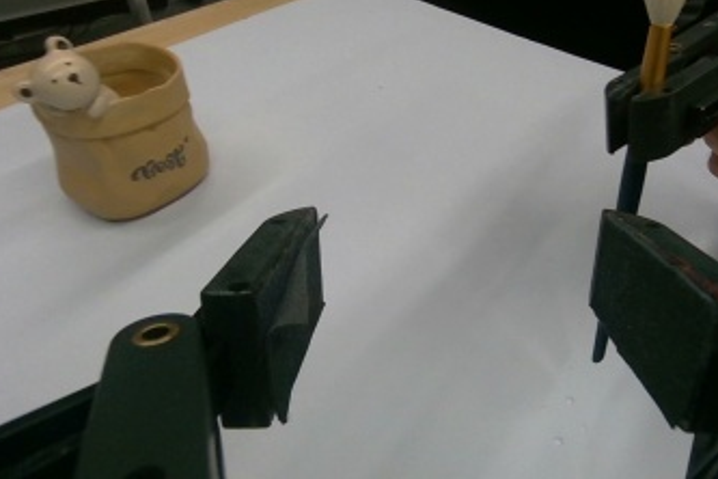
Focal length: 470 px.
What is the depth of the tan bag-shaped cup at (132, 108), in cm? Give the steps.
Physical size: about 7.7 cm
Endpoints: (54, 148), (185, 82)
Size in pixels = sqrt((185 - 54)^2 + (148 - 82)^2) = 147 px
Distance = focal length * physical size / size in pixels = 470 * 7.7 / 147 = 24.6 cm
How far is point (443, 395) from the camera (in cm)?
23.0
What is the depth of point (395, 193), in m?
0.329
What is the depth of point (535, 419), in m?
0.226
